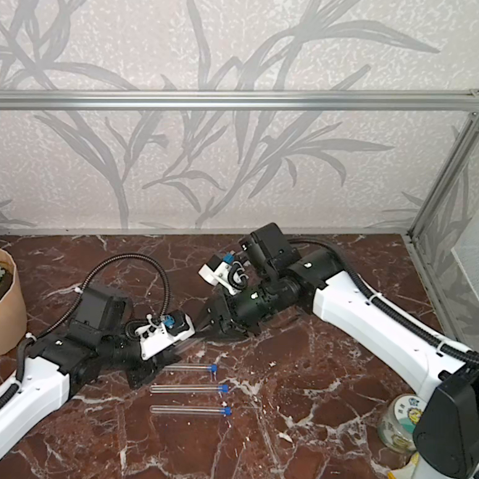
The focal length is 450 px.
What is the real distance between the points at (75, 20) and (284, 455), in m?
0.913
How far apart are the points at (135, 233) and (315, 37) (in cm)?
63.4
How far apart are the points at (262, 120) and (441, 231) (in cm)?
56.7
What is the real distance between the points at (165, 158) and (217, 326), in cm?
53.9
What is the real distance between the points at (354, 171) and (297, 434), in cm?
64.9
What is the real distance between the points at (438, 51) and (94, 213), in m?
0.863
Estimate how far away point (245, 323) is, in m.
0.717
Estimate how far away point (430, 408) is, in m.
0.477
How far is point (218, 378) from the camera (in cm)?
96.2
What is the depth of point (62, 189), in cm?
116.9
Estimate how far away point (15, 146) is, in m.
1.067
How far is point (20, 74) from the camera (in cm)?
93.8
